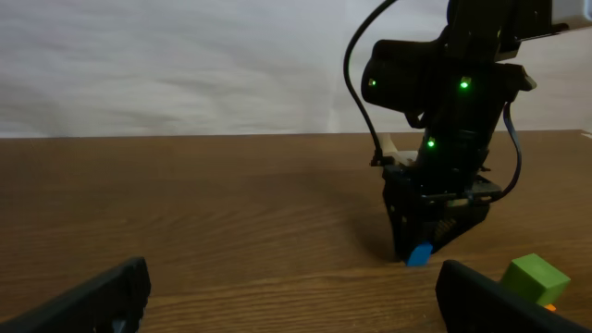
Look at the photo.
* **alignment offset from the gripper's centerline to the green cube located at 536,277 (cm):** right 17.8; down 9.8
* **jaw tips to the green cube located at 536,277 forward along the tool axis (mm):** 103
